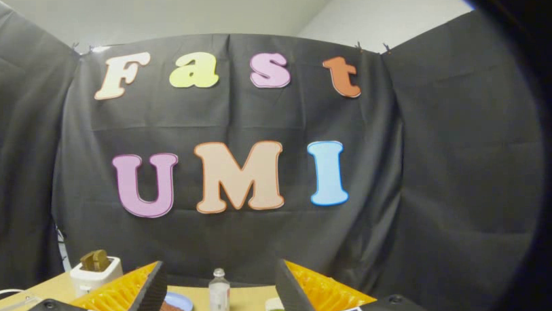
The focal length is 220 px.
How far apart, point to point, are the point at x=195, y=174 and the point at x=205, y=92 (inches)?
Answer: 16.4
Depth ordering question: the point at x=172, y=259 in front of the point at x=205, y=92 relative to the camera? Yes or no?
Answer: yes
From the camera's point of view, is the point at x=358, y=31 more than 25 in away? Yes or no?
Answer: yes
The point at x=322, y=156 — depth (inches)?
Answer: 36.7
